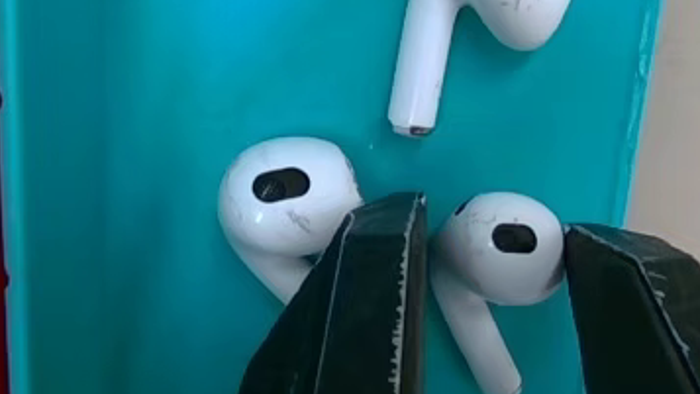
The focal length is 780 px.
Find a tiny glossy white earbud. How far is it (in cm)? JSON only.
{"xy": [287, 191], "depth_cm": 8.8}
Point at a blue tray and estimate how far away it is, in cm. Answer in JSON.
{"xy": [200, 0], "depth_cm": 9.4}
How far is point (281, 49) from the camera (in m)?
0.098
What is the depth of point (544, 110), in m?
0.105
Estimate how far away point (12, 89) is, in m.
0.068
